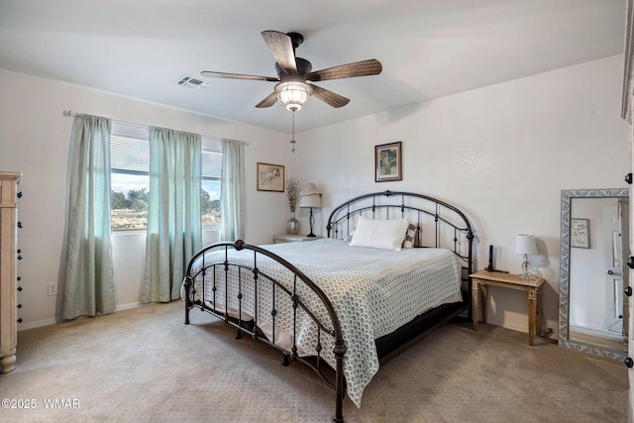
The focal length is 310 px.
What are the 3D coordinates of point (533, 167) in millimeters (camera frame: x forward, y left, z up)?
(2984, -2112, 425)

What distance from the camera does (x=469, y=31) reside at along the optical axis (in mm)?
2260

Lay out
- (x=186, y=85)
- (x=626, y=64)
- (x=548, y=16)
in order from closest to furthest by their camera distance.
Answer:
1. (x=626, y=64)
2. (x=548, y=16)
3. (x=186, y=85)

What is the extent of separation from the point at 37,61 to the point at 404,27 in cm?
319

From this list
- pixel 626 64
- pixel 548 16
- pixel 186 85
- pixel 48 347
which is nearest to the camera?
pixel 626 64

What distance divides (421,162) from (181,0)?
115 inches

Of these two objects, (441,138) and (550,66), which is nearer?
(550,66)

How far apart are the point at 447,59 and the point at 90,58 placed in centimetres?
314

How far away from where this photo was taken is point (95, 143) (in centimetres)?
335

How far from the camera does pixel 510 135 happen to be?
10.2ft

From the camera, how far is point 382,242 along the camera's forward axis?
3.40 metres

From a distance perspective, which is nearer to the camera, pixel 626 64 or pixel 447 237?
pixel 626 64

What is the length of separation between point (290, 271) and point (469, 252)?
2.22 m

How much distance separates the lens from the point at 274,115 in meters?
4.34

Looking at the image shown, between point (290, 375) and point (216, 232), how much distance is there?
2.72 meters

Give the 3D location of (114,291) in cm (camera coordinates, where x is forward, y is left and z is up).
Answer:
(348, 230, -91)

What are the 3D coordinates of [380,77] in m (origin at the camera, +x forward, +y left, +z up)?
(3.05, -0.64, 1.33)

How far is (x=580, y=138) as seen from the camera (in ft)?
9.00

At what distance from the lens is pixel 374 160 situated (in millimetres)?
4223

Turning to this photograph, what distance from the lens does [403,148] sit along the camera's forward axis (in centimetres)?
394

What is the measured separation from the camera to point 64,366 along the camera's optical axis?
2289mm

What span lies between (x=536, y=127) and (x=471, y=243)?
1.30 metres

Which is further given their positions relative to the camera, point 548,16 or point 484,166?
point 484,166
